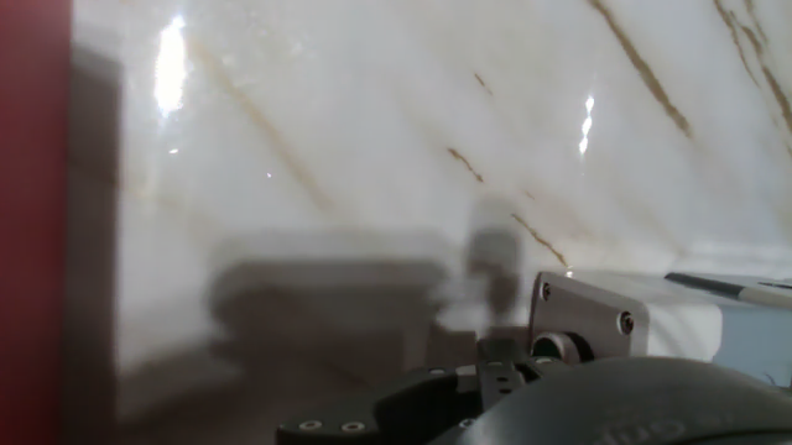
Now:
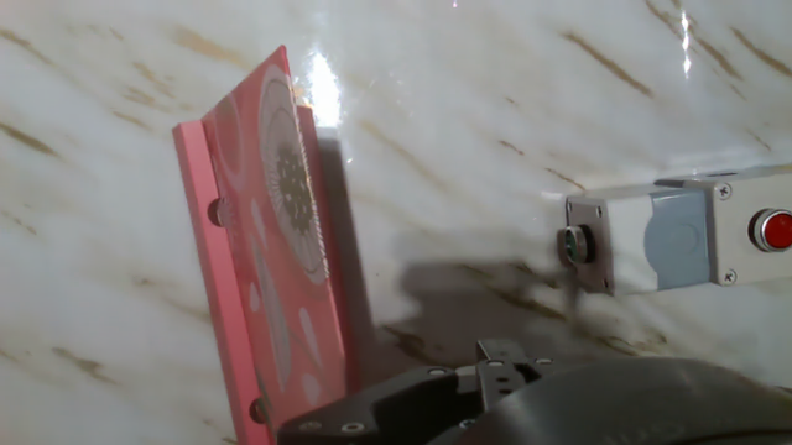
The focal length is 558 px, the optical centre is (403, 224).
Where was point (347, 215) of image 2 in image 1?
[107, 224]
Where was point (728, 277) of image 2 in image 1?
out of view
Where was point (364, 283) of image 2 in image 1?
[115, 376]
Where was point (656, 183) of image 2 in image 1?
[671, 277]
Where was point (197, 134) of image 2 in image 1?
out of view
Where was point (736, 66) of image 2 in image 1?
out of view
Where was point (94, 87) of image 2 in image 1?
out of view
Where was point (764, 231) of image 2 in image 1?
out of view
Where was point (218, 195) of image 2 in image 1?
out of view
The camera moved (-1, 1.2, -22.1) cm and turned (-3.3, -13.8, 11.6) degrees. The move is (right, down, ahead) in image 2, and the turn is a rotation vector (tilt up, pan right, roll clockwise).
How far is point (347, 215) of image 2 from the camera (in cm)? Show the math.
Same point in image 1: (107, 224)
Lens distortion: small
Without the rotation = (107, 224) rotated by (3.3, 13.8, -11.6) degrees = (264, 235)
Shift in x = 264 - 347 = -83 px
Pixels from centre = 264 - 403 = -139 px
Depth = (focal length * move right - pixels from centre * move ahead) / shift = (558 * (-1) - (-139) * (-22.1)) / (-83) = (-558 - 3071.9) / (-83) = -3629.9 / (-83) = 43.7 cm
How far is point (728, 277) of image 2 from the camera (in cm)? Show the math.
Same point in image 1: out of view, so can't triangulate
Estimated depth ~ 39.1 cm
